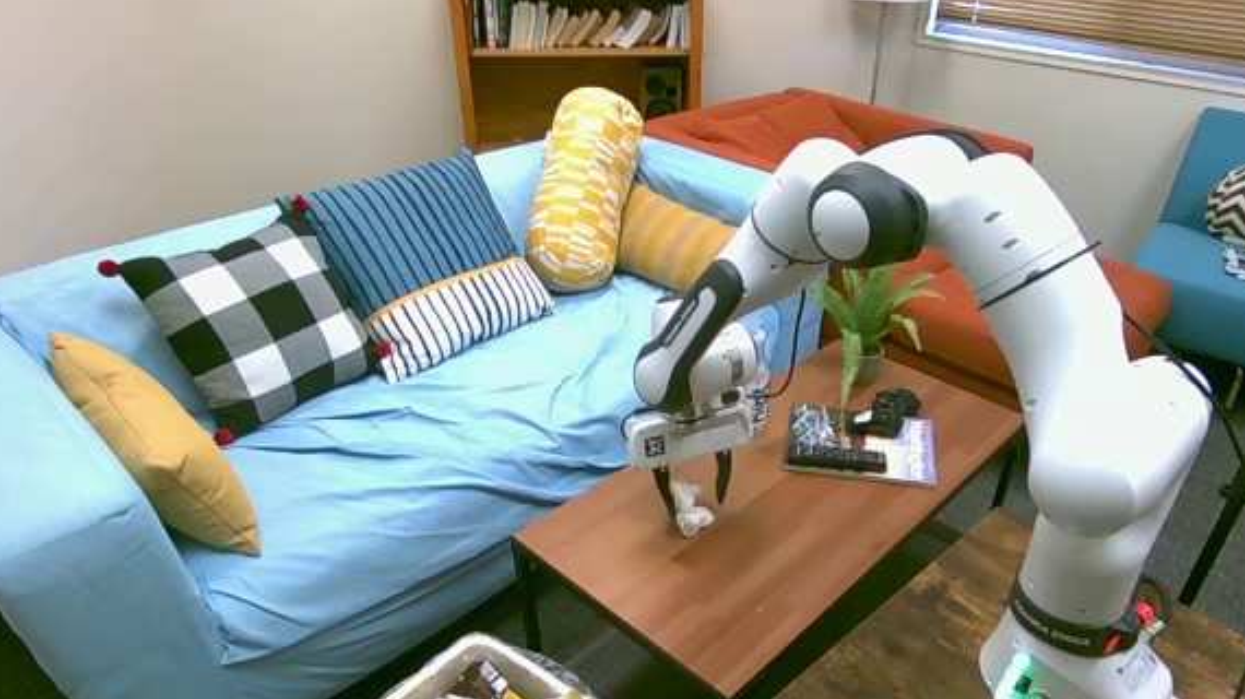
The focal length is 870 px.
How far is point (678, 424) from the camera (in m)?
1.299
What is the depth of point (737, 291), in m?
1.011
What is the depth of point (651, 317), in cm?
123.9
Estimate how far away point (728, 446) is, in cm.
135.0
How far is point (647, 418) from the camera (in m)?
1.298
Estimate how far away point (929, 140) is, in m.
0.867
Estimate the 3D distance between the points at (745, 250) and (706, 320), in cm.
9.6
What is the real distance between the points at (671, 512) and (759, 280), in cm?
47.6
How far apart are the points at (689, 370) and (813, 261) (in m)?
0.213
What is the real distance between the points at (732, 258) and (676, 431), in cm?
36.1
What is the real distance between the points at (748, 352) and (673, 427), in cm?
18.6
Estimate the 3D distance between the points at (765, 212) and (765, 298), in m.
0.100
